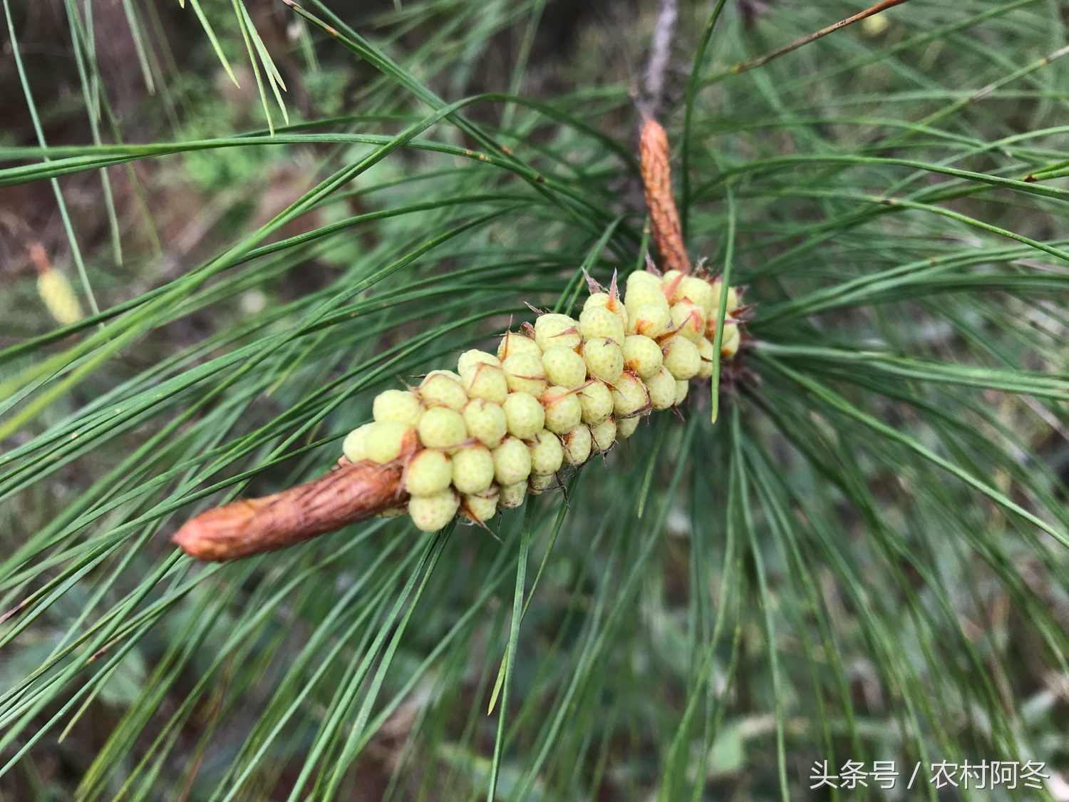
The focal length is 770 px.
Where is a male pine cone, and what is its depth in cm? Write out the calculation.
Position in the image: (495, 420)
Edges: (200, 557), (735, 305)
Apparent size = √((735 − 200)² + (557 − 305)²) = 591 px
Real size ≈ 7.5 cm
Depth = focal length × real size / apparent size = 770 × 7.5 / 591 = 9.8 cm
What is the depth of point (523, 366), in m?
0.099
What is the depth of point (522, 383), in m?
0.100
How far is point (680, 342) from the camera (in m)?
0.117
